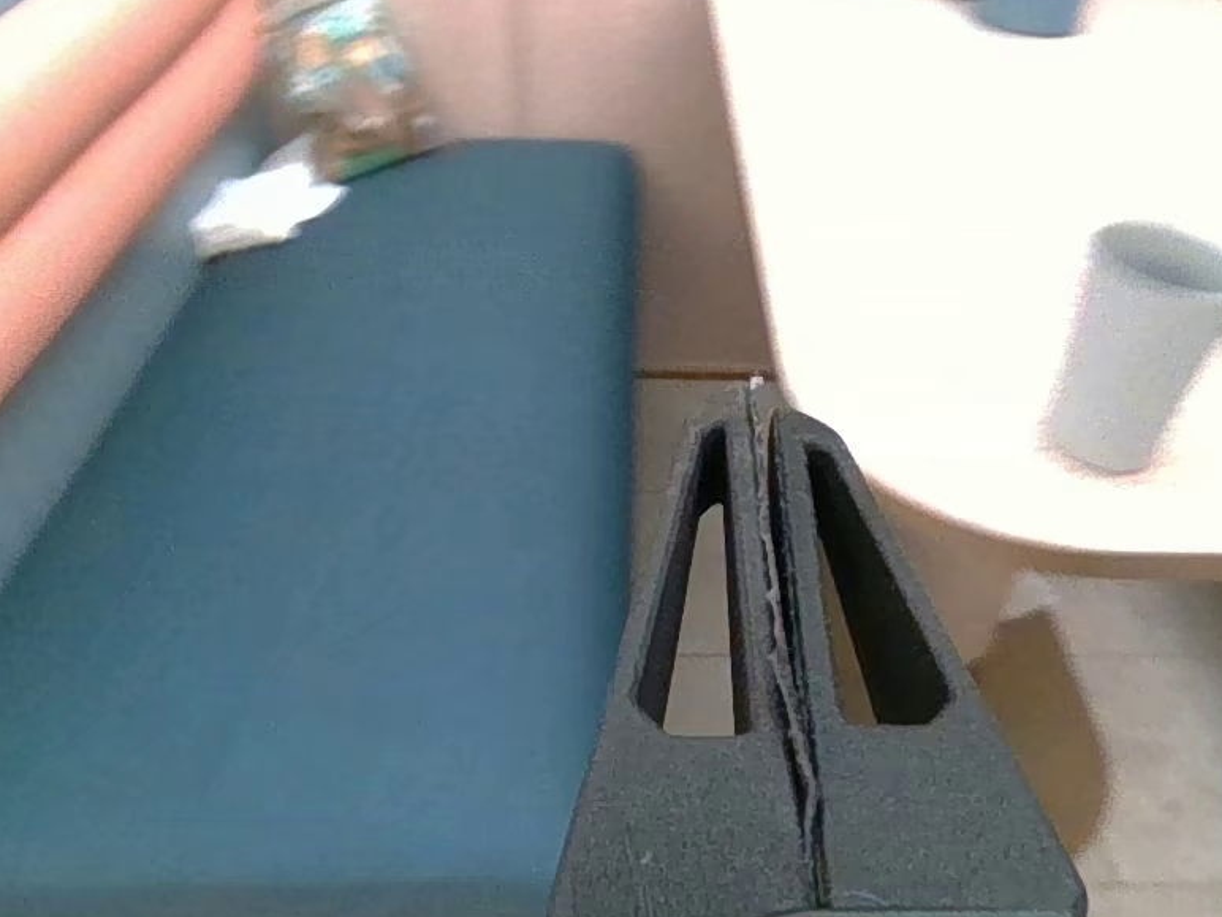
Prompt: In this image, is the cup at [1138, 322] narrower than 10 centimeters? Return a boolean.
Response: true

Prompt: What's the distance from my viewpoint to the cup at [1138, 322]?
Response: 47.7 centimeters

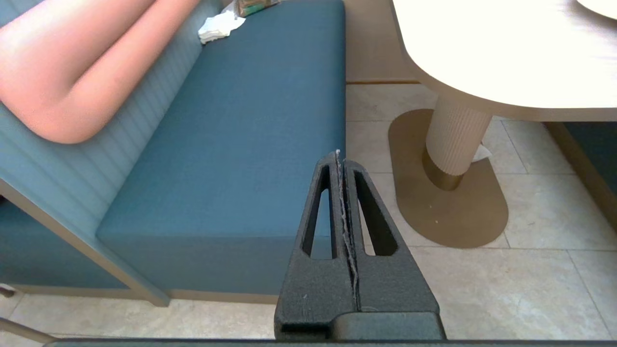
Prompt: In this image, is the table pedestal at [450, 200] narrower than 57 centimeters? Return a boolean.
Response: true

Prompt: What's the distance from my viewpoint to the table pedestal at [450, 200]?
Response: 116.9 centimeters

